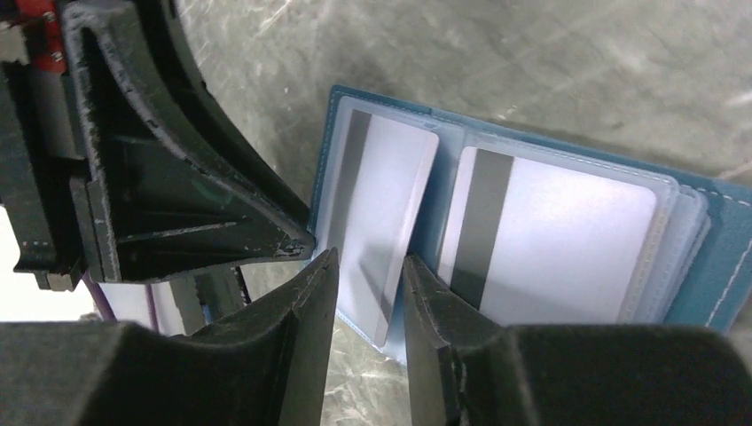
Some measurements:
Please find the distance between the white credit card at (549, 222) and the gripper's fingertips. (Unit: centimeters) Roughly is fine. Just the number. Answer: 7
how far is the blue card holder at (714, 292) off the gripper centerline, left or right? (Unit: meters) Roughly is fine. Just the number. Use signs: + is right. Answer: +0.08
